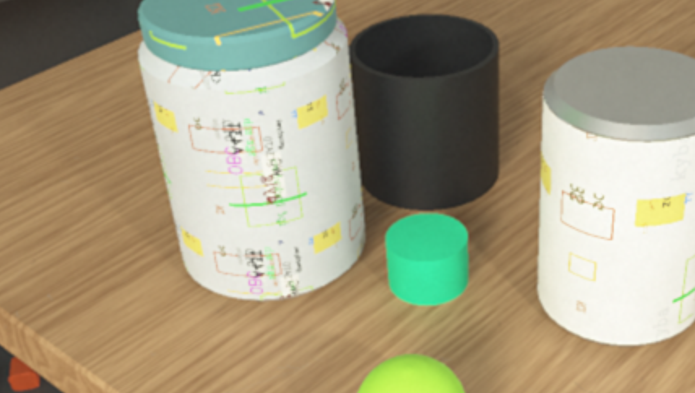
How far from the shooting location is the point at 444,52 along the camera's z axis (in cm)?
57.0

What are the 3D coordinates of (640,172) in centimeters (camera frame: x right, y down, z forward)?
(11.1, -0.9, 39.0)

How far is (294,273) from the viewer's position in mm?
478

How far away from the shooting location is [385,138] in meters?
0.527

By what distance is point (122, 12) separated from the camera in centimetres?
166.6

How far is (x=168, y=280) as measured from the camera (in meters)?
0.512

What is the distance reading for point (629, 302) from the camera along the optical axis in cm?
42.5

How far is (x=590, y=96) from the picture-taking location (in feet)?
1.327

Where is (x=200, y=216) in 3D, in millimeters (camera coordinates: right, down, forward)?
(-64, 9, 468)

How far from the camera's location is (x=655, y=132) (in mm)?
383

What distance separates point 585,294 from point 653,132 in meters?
0.083

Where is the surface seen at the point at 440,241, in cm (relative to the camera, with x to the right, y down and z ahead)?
(4.2, 2.0, 47.7)

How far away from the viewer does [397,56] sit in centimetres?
57.1
